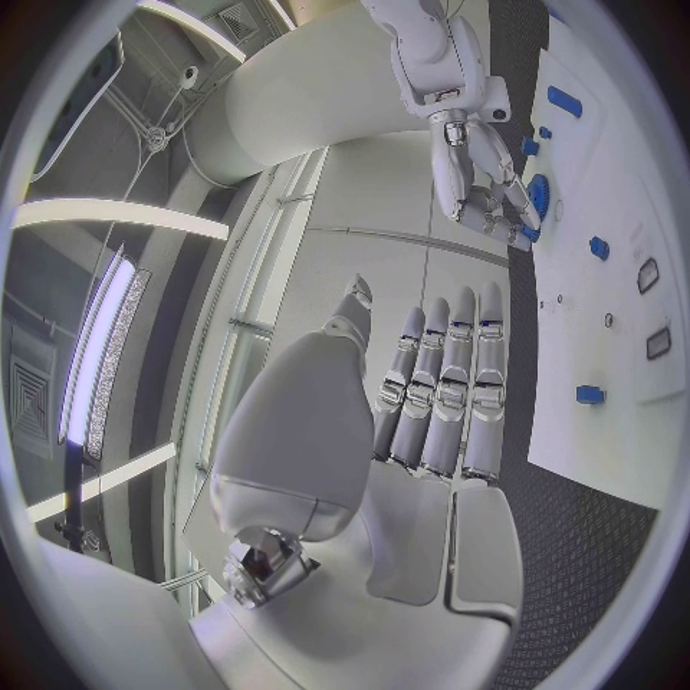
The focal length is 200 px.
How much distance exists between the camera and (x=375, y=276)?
110.7 centimetres

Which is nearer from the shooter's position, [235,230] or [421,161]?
[421,161]

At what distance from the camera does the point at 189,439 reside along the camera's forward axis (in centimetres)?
162.9

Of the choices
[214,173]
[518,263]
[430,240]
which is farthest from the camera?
[214,173]

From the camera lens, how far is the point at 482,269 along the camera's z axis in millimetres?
937

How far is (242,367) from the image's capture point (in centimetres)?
176.6

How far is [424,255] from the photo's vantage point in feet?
3.422

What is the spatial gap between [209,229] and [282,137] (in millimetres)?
803

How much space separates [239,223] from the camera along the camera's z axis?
1.752 m

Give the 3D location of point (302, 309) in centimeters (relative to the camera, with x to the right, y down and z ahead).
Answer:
(-29.5, -19.9, 121.3)

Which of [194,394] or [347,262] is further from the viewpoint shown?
[194,394]

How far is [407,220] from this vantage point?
3.636 feet

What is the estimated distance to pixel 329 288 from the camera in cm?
118.1

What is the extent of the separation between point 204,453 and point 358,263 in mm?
2230

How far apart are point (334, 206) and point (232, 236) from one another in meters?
1.218

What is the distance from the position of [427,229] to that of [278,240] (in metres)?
1.515

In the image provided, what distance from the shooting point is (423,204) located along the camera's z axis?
3.590 ft

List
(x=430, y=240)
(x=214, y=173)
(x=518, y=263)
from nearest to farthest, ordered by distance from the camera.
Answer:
(x=518, y=263)
(x=430, y=240)
(x=214, y=173)

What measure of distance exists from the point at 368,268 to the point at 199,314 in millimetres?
1561

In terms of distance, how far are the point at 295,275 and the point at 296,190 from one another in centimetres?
126.1

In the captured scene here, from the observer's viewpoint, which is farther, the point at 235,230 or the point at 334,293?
the point at 235,230

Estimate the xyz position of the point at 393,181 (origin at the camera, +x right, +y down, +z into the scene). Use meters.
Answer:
(0.317, -0.957, 1.187)

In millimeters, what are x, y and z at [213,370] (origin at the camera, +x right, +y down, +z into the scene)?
(-1470, 187, 1819)
